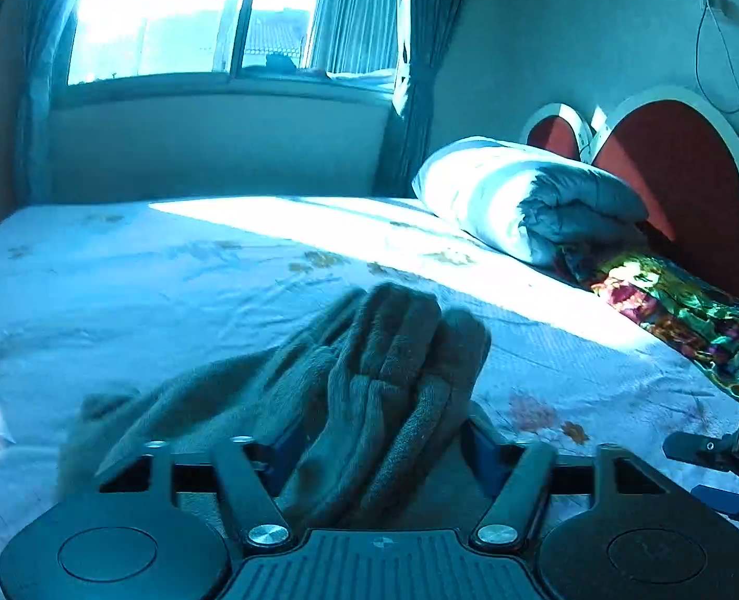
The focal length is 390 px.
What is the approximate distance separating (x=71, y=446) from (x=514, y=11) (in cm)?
218.1

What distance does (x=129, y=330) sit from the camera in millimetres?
395

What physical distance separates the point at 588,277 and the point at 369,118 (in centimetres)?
132.9

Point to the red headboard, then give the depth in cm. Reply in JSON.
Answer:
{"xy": [681, 161], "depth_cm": 83.4}

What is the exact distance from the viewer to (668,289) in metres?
0.639

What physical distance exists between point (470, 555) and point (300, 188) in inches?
69.27

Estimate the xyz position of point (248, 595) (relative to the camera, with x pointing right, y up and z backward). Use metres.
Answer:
(-0.019, -0.043, -0.043)

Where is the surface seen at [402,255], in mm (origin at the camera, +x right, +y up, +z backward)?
(64, 87, -759)

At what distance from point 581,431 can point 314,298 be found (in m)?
0.371

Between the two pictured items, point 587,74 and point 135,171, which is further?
point 135,171

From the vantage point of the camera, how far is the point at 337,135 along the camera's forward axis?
5.517ft

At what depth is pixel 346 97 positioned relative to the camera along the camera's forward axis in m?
1.636

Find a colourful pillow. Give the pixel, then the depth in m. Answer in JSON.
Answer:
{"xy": [697, 328], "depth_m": 0.553}

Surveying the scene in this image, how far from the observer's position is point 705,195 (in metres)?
0.771

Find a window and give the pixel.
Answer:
(196, 25)

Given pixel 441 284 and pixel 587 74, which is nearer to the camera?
pixel 441 284

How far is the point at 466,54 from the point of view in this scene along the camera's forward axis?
1.627 metres

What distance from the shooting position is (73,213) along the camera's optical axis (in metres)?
0.882

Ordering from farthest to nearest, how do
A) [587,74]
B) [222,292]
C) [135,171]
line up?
1. [135,171]
2. [587,74]
3. [222,292]

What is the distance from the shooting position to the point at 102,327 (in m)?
0.395
